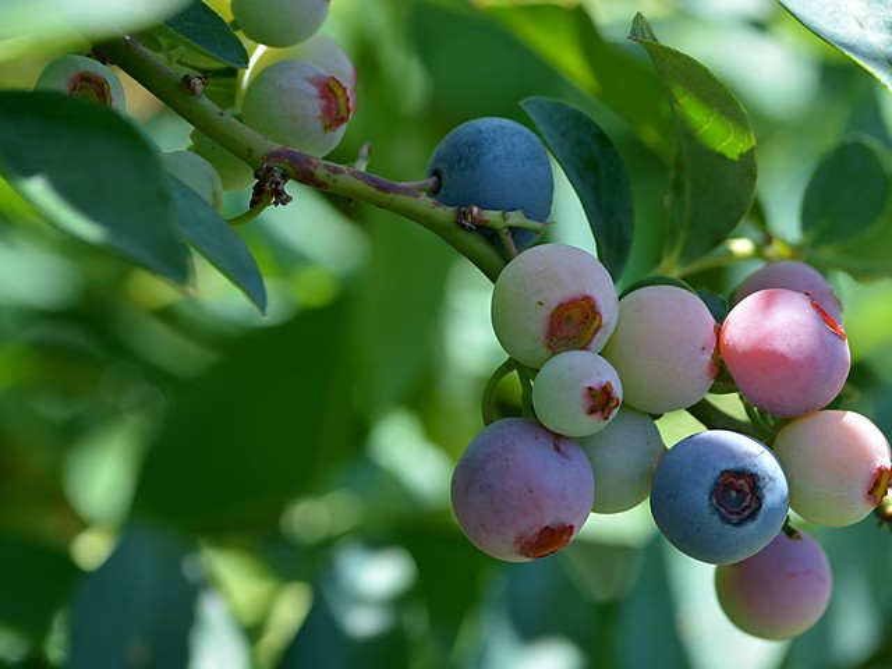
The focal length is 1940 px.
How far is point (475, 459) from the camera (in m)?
0.200
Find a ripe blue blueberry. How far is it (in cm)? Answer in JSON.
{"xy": [719, 496], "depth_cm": 19.9}
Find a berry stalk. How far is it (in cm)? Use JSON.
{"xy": [310, 165], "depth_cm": 20.2}
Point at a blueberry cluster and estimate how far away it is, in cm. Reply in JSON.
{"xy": [652, 379], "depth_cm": 20.5}
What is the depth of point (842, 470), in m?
0.204
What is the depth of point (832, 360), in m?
0.204
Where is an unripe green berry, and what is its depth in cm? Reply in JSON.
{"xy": [308, 55], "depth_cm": 22.8}
